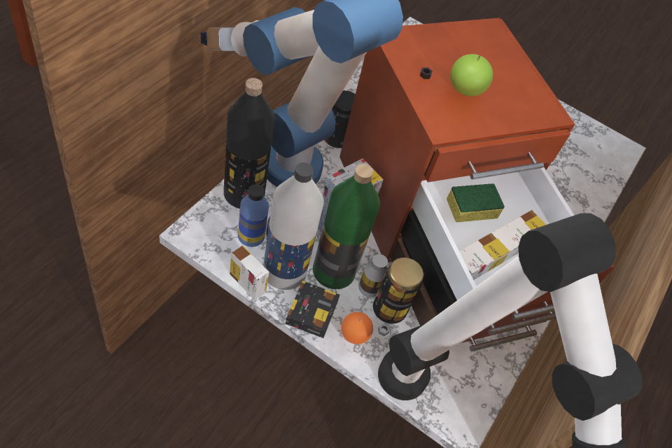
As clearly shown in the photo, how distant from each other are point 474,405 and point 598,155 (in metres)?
0.80

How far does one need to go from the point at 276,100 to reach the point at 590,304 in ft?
4.77

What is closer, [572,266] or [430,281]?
[572,266]

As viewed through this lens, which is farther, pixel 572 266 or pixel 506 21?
pixel 506 21

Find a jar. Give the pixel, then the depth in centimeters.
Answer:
(398, 290), 122.1 centimeters

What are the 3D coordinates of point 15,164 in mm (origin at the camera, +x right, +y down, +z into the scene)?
(-1148, -212, 2424)

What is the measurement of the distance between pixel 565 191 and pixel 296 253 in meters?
0.74

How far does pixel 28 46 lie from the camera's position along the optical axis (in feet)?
8.63

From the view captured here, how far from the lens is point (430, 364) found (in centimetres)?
114.1

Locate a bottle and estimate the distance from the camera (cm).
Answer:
(253, 217), 129.2 cm

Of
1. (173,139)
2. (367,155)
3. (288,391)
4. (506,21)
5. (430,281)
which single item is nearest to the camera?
(430,281)

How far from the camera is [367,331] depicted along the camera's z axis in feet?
4.09

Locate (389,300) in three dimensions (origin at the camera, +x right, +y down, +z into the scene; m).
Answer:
(0.099, 0.142, 1.254)

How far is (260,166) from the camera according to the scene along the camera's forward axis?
52.26 inches

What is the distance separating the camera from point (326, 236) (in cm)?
123.7

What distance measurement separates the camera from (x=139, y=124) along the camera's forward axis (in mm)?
1506

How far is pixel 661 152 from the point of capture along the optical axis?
3039 mm

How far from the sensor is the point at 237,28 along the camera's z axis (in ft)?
4.57

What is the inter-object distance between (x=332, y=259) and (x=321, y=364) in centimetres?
97.5
